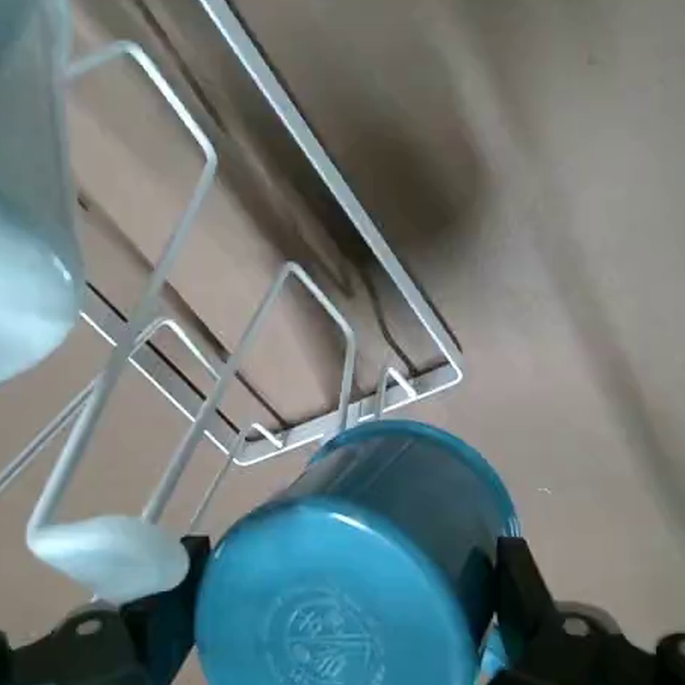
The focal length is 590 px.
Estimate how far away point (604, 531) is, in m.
0.342
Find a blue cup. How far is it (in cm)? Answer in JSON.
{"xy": [345, 605], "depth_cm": 11.9}
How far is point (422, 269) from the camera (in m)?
0.238
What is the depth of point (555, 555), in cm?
36.1
